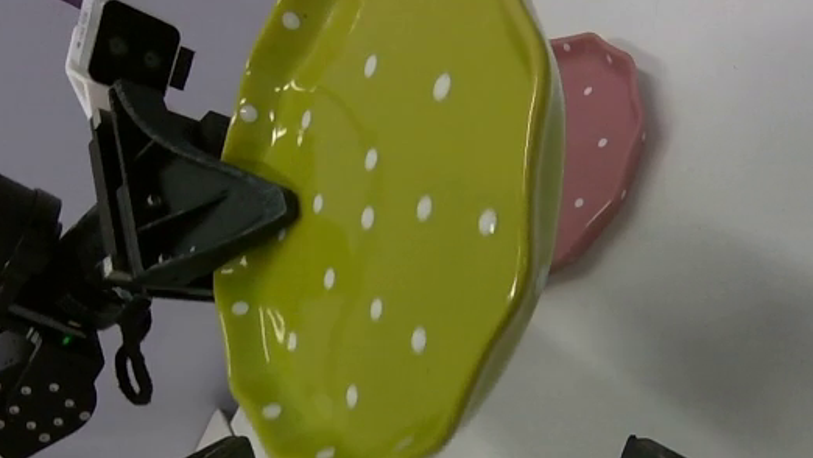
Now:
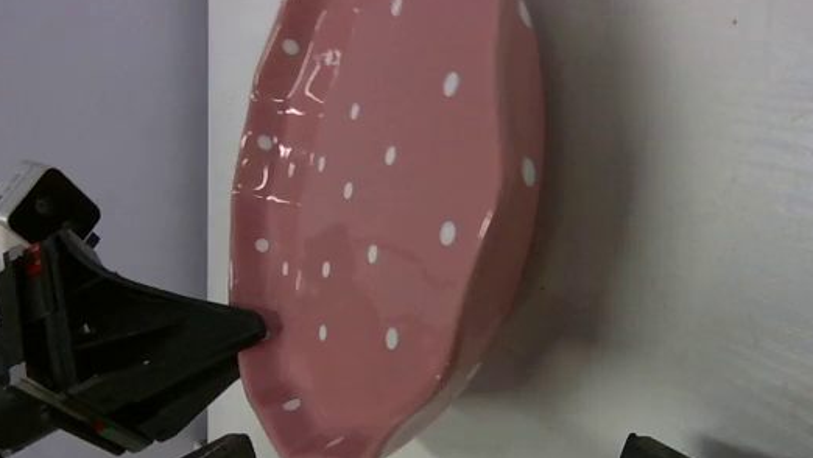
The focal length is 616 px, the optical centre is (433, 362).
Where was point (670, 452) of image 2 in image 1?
on the gripper
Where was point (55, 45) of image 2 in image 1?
hidden
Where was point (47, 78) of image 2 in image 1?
hidden
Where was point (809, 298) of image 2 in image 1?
out of view
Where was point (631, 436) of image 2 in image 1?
on the gripper
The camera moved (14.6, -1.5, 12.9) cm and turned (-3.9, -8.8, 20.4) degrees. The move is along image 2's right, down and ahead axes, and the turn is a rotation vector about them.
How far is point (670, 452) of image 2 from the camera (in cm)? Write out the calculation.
In image 1: it moves with the camera, so can't triangulate
Depth ~ 12.6 cm
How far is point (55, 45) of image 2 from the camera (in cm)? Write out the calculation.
In image 1: hidden, so can't triangulate
Depth ~ 49.3 cm
